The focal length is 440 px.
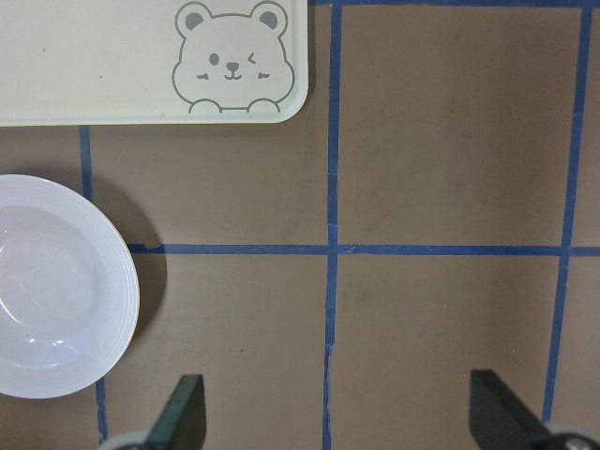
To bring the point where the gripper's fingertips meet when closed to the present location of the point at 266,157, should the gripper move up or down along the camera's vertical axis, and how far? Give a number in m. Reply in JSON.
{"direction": "up", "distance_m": 0.124}

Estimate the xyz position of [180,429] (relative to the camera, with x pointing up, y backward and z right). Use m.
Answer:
(-0.055, -0.118, -0.033)

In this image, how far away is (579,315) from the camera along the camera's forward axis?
0.45m

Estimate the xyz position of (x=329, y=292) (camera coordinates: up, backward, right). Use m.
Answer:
(-0.070, -0.449, 0.028)

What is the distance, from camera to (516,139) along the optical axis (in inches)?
16.67

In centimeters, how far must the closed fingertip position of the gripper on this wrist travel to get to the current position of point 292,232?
28.4

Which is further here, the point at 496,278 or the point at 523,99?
the point at 496,278

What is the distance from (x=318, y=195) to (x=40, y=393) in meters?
0.34

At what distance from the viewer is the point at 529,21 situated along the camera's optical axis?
406 mm

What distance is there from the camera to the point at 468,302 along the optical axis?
1.478 ft

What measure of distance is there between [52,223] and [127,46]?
18.4 centimetres

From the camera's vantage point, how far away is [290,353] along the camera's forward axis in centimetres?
46.0

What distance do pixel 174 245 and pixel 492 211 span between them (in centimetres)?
32.1

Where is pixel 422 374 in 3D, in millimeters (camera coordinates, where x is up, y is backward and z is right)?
(-159, -463, 128)

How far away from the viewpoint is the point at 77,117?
0.42 metres

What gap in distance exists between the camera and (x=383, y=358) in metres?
0.46

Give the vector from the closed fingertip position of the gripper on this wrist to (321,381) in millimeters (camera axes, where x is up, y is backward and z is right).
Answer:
(-109, -305, 9)

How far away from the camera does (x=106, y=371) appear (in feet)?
1.41

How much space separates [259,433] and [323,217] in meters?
0.25

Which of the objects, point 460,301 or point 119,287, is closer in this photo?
point 119,287

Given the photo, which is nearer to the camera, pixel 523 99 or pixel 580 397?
pixel 523 99

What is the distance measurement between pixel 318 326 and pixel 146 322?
179mm

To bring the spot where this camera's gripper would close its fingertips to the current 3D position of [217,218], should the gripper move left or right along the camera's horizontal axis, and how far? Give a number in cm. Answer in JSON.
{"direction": "left", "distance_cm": 9.6}

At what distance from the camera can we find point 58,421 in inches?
18.68

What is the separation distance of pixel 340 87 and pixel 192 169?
0.16 m
